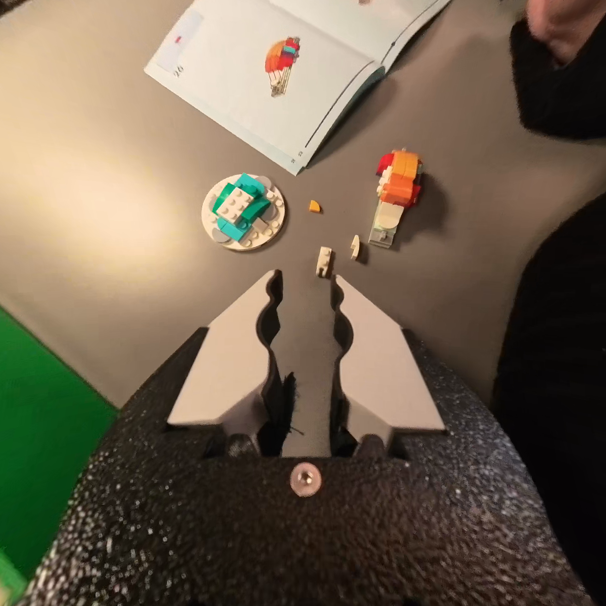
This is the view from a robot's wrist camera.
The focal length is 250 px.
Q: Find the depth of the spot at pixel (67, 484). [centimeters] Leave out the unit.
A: 9.9
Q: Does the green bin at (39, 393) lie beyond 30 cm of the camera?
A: no
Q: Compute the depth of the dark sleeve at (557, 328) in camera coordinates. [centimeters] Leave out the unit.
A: 15.7
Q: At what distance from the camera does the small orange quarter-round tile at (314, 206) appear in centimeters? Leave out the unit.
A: 19.7
